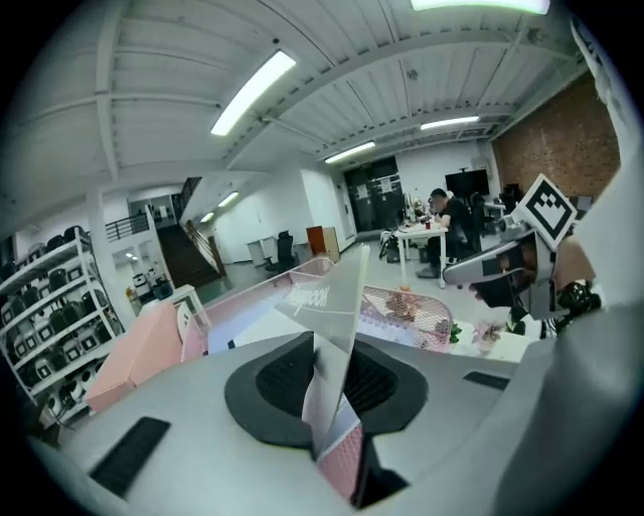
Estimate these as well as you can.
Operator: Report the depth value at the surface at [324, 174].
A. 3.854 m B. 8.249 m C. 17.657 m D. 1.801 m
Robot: A. 3.854 m
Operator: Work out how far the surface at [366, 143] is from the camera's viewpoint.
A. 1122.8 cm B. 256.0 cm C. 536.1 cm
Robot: B. 256.0 cm
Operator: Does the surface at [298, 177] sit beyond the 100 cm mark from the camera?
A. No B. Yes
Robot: B. Yes
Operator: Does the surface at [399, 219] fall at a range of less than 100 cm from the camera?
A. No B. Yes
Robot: A. No
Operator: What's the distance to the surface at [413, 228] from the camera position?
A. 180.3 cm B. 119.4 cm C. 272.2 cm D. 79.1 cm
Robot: A. 180.3 cm
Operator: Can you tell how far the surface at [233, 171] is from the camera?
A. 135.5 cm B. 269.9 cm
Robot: B. 269.9 cm
